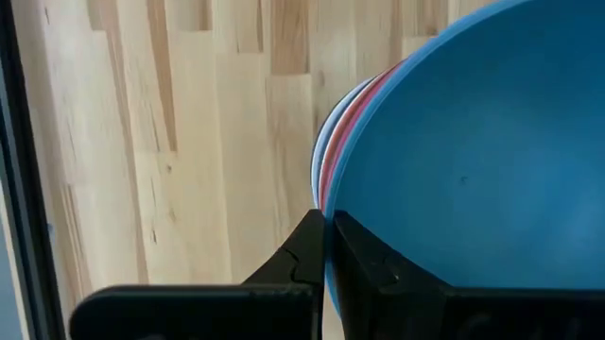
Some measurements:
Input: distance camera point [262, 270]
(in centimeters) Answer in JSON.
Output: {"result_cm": 6.5}
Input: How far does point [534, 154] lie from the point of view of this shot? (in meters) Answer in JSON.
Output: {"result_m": 0.140}
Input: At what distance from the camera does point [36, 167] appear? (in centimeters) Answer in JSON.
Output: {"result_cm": 30.3}
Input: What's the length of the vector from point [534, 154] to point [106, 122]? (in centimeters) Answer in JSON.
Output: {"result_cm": 34.4}
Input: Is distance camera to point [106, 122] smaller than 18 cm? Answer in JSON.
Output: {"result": false}
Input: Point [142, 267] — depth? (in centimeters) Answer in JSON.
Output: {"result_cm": 32.0}
